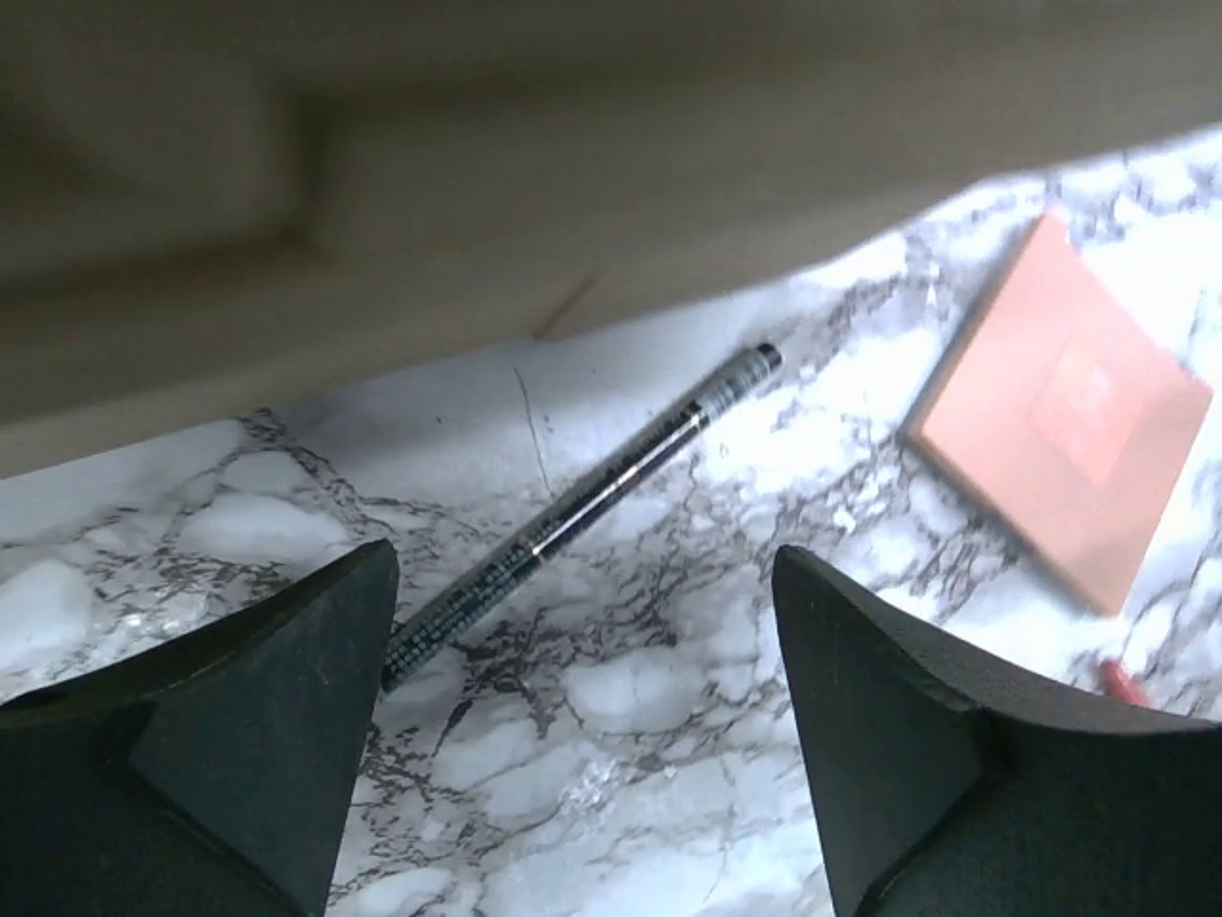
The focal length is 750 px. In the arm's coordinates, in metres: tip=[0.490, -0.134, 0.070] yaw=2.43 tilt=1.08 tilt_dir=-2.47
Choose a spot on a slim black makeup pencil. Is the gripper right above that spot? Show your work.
Slim black makeup pencil: at (506, 568)
Spot straight below the gripper: (533, 570)
Offset right in the image: about -0.006 m
Offset up in the image: about 0.001 m
Image right, in the arm's axes = (cos(yaw), sin(yaw)) = (cos(2.43), sin(2.43)) = (-0.757, 0.653)
Image up, in the arm's axes = (-sin(yaw), cos(yaw)) = (-0.653, -0.757)
Move = offset right * image right + offset up * image up = -0.006 * (-0.757, 0.653) + 0.001 * (-0.653, -0.757) = (0.004, -0.005) m
New position = tip + move = (0.490, -0.134) + (0.004, -0.005) = (0.494, -0.139) m
Length of the move = sqrt(0.004^2 + (-0.005)^2) = 0.006 m
Lined up (within 0.02 m)? 0.006 < 0.02, so yes
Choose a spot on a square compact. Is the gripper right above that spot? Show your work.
Square compact: at (1054, 411)
Spot straight below the gripper: (533, 570)
Offset right in the image: about 0.177 m
Offset up in the image: about 0.056 m
Image right, in the arm's axes = (cos(yaw), sin(yaw)) = (cos(2.43), sin(2.43)) = (-0.757, 0.653)
Image up, in the arm's axes = (-sin(yaw), cos(yaw)) = (-0.653, -0.757)
Move = offset right * image right + offset up * image up = 0.177 * (-0.757, 0.653) + 0.056 * (-0.653, -0.757) = (-0.171, 0.073) m
New position = tip + move = (0.490, -0.134) + (-0.171, 0.073) = (0.319, -0.061) m
Length of the move = sqrt((-0.171)^2 + 0.073^2) = 0.186 m
Lined up (within 0.02 m)? 0.186 >= 0.02, so no
